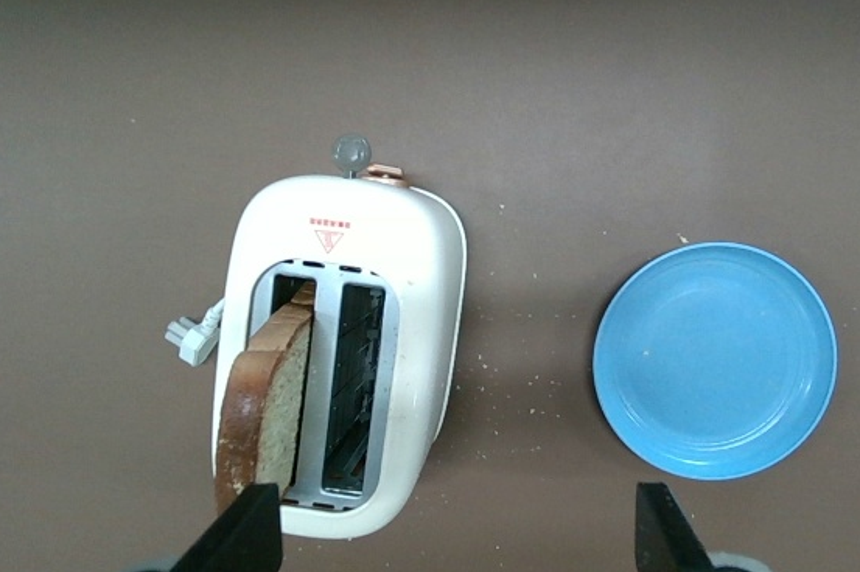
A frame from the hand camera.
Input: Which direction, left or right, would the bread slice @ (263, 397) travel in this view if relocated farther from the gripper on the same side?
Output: Left
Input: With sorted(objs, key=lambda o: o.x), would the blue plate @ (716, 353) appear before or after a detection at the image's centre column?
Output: After
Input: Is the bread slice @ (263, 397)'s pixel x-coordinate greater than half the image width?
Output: No
